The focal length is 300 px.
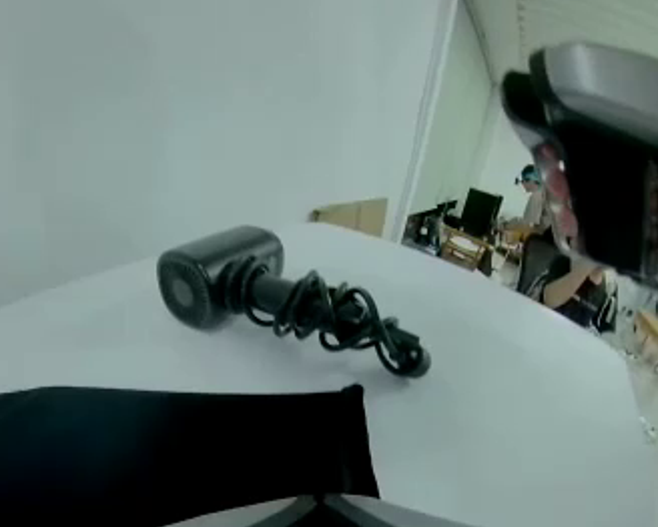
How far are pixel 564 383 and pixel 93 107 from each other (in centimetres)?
67.1

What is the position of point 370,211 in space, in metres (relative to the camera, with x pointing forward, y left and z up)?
(1.213, -0.159, 0.207)

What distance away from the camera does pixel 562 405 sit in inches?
8.55

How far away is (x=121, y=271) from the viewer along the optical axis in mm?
350

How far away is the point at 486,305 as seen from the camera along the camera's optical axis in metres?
0.385

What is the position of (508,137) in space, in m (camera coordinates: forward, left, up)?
(3.474, -2.151, 1.643)

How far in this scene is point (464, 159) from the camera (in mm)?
3272

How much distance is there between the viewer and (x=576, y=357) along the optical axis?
0.301 meters

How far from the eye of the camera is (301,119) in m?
0.757

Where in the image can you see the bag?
(89, 461)

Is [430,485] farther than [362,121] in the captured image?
No

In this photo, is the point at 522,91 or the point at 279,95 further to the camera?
the point at 279,95

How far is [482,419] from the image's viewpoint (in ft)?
0.637

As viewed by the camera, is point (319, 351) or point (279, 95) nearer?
point (319, 351)

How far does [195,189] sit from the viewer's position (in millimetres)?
562

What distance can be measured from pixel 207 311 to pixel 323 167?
73.9 cm

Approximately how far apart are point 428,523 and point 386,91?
1221mm

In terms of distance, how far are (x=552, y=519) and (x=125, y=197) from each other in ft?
2.057
